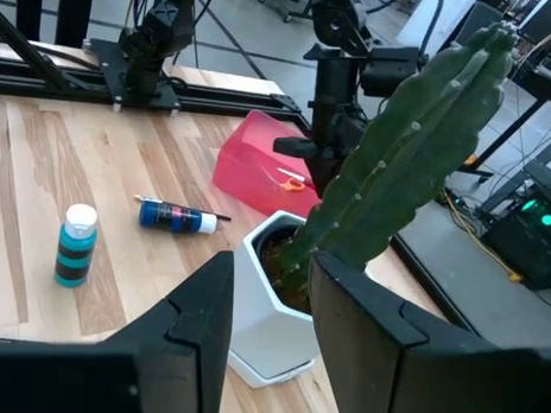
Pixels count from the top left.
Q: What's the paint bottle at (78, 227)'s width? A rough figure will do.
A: 0.03 m
